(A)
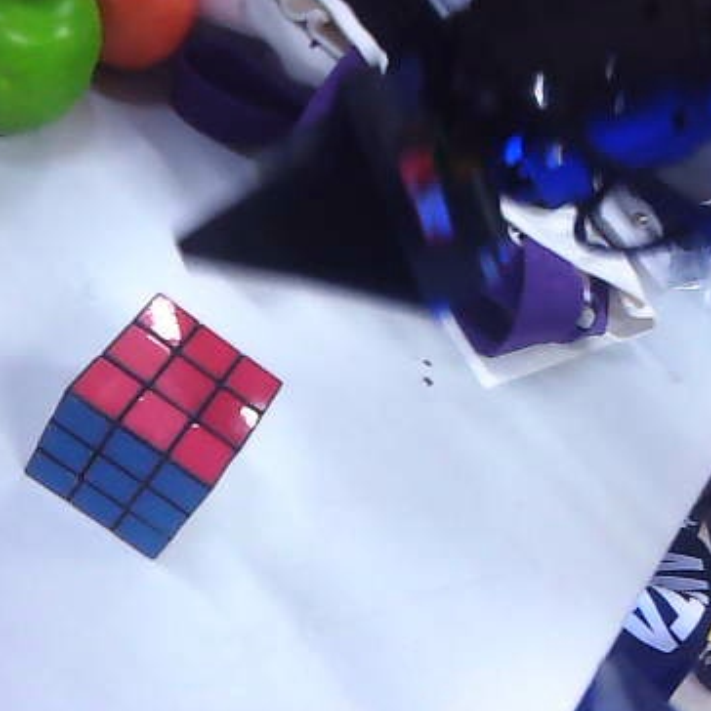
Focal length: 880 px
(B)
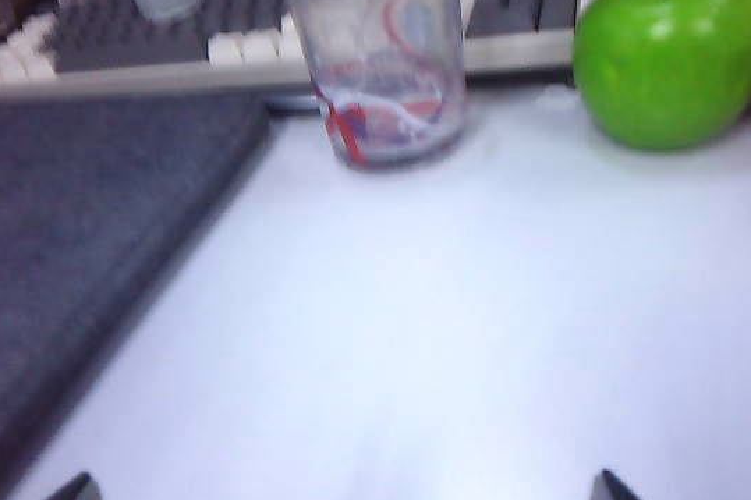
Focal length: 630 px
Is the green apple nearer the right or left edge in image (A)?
left

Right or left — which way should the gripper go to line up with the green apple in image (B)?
right

